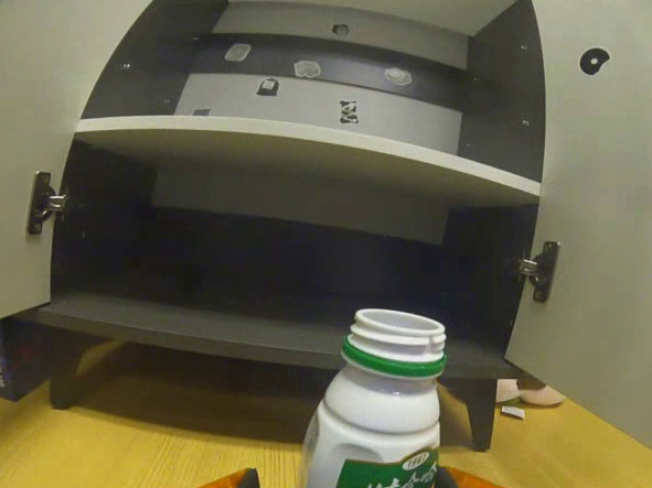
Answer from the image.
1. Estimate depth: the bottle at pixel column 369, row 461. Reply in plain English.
The bottle at pixel column 369, row 461 lies at roughly 10 cm from the camera.
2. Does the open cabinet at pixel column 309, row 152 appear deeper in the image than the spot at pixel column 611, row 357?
Yep.
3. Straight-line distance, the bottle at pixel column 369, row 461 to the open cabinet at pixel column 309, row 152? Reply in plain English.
As the crow flies, the bottle at pixel column 369, row 461 to the open cabinet at pixel column 309, row 152 is 29 cm.
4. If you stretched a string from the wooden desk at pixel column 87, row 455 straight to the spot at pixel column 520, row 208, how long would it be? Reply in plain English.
From the wooden desk at pixel column 87, row 455 to the spot at pixel column 520, row 208 it is 51 cm.
